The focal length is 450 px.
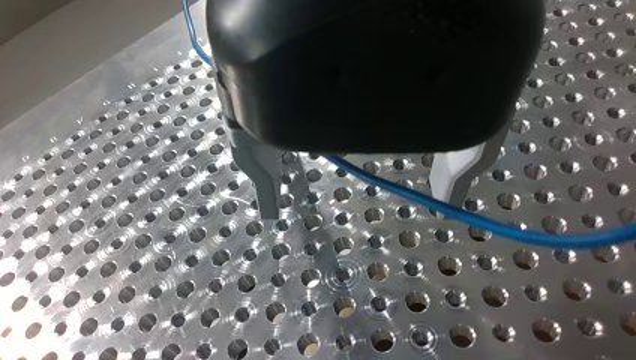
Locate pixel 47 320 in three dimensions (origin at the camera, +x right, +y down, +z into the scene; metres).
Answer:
(-0.126, 0.057, 0.208)

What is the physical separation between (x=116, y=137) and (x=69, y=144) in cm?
3.2

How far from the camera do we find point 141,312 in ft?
0.656

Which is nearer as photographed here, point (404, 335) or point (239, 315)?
point (404, 335)

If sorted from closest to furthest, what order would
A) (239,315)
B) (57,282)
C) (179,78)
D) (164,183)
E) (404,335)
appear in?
(404,335), (239,315), (57,282), (164,183), (179,78)

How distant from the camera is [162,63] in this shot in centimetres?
32.1

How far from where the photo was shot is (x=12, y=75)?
1871 mm

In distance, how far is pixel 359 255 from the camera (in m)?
0.194

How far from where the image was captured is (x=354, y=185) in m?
0.217

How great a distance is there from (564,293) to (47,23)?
249.2cm

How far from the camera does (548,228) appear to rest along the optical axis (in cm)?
18.8

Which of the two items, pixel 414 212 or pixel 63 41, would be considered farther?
pixel 63 41

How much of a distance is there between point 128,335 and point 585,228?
0.629 feet

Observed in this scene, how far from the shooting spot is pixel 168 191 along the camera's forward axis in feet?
0.794

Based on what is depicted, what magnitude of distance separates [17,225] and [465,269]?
23.6cm

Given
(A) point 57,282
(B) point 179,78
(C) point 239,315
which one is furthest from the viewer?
(B) point 179,78

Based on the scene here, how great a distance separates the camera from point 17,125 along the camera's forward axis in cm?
31.2

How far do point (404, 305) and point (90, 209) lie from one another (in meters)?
0.175

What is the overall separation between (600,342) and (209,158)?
19.7 centimetres

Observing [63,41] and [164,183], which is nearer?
[164,183]

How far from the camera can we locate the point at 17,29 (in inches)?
82.91

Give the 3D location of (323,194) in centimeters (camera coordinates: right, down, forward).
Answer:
(0.0, 0.0, 21.8)

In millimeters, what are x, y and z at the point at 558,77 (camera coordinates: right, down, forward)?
(119, -59, 232)
